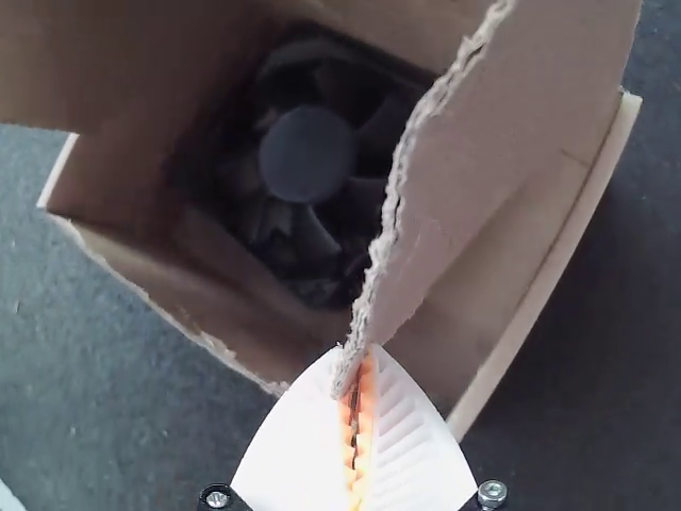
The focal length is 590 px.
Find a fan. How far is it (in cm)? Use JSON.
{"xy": [309, 148], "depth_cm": 23.1}
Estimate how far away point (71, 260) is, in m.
0.300
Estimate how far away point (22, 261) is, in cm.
31.4
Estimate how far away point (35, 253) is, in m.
0.310
